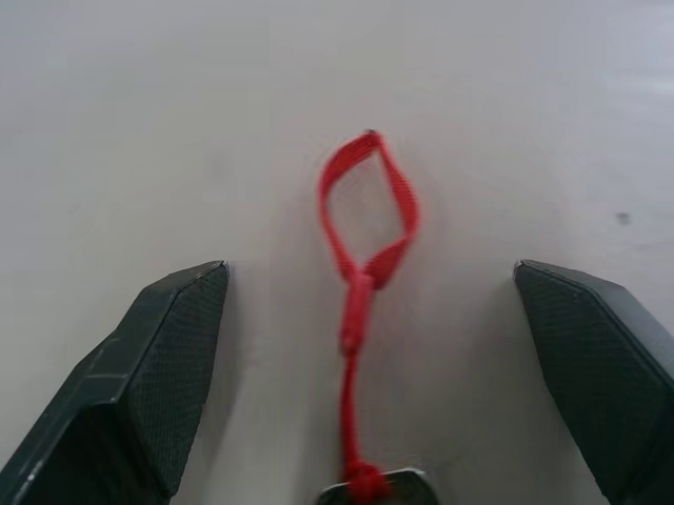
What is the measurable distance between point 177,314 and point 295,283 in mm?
35

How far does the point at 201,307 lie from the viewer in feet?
0.27

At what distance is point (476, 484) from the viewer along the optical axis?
0.08m

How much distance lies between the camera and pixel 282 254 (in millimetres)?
105

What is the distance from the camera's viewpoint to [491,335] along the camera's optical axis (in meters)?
0.10

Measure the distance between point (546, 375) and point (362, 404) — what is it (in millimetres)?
38

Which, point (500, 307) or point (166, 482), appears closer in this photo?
point (166, 482)

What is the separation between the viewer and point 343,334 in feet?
0.31

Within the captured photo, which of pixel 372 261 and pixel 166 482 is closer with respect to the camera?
pixel 166 482

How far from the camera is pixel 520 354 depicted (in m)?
0.10

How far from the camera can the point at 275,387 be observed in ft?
0.30

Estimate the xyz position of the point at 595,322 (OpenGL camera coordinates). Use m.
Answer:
(0.044, -0.012, -0.070)

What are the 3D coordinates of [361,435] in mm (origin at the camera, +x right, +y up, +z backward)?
(5, -38, -86)

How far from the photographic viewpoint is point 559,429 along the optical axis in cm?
8.5

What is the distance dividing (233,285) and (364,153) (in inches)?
1.95

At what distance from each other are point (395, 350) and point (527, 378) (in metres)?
0.03

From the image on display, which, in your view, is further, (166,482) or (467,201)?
(467,201)

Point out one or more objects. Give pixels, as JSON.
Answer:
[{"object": "keychain", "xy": [362, 247]}]
